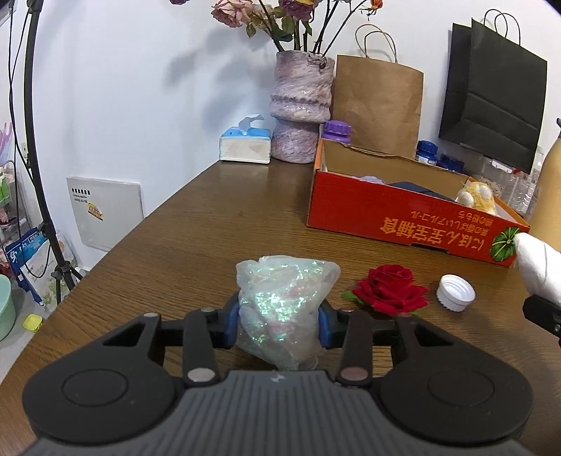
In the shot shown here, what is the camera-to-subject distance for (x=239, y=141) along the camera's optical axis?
0.487 metres

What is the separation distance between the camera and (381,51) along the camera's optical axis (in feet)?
1.559

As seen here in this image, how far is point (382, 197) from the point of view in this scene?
26.6 centimetres

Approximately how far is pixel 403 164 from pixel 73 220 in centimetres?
124.2

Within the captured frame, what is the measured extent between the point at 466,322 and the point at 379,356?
0.358ft

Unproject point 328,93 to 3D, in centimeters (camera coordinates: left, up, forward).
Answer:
(-10.2, 28.9, 47.7)

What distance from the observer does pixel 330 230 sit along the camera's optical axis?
1.003ft

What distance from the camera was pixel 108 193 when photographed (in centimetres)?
78.9

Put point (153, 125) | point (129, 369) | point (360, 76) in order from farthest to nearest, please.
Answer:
point (153, 125), point (360, 76), point (129, 369)

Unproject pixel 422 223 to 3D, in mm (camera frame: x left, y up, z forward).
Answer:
(-167, 12, 273)

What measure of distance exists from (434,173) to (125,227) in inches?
38.37

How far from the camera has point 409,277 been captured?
183 mm

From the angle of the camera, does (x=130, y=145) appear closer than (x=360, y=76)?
No

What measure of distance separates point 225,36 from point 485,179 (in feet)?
2.407

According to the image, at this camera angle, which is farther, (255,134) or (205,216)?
(255,134)

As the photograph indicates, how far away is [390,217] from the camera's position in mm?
277

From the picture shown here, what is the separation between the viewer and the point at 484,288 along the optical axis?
0.233 meters

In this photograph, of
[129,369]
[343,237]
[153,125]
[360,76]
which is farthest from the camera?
[153,125]

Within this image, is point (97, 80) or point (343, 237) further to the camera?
point (97, 80)

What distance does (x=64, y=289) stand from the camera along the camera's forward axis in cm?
80.9

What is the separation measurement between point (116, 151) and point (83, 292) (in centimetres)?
72.7

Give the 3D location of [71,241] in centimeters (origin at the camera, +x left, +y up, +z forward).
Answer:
(100.9, -3.6, 97.5)

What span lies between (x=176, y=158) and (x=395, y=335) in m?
0.750
